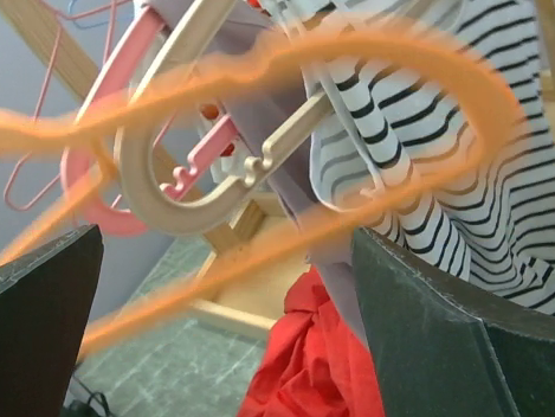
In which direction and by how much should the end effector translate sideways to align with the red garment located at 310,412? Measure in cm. 8.4 to the right
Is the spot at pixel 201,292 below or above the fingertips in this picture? below
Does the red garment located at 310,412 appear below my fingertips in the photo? yes
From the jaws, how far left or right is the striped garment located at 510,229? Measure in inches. 10.4 to the right
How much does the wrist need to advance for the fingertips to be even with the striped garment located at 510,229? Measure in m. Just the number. 0.170
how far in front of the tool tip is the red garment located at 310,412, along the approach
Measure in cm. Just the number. 5.1
